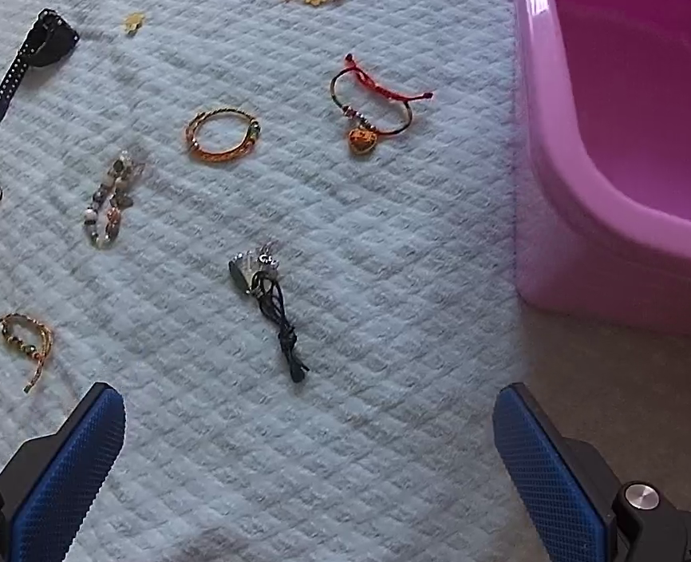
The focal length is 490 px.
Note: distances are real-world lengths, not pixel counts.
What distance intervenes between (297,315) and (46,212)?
0.803ft

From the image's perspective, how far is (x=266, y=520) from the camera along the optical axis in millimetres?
286

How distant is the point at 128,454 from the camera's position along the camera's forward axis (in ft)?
1.00

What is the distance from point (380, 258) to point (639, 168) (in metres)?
0.22

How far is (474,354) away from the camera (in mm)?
308

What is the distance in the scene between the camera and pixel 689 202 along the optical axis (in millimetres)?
320

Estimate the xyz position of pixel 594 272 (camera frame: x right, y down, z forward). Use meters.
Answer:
(0.115, -0.003, 0.207)

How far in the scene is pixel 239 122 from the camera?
0.37 metres

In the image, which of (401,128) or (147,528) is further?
(401,128)

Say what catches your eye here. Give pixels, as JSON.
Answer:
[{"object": "dark cord pendant", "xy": [271, 302]}]

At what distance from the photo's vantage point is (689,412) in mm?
278

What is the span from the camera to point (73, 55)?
16.79 inches

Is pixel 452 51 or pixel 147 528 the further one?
pixel 452 51

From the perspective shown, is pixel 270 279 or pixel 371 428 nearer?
pixel 371 428

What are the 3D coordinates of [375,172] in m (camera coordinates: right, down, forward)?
(0.022, -0.079, 0.352)

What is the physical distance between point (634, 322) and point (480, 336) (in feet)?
0.35

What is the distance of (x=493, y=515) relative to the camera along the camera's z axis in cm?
27.5

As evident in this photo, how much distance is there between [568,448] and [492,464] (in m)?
0.22
